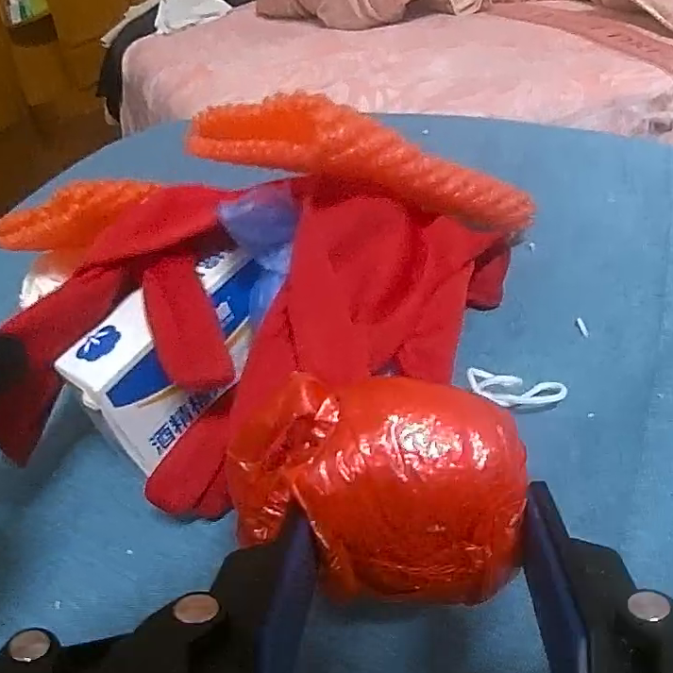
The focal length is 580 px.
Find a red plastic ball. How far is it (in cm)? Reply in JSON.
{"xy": [412, 490], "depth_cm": 10.4}
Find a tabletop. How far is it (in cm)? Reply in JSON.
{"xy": [657, 292], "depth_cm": 25.3}
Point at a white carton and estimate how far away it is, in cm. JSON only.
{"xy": [157, 367], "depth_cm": 17.9}
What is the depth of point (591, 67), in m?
0.703
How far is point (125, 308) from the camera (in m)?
0.187
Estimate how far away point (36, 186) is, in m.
1.896
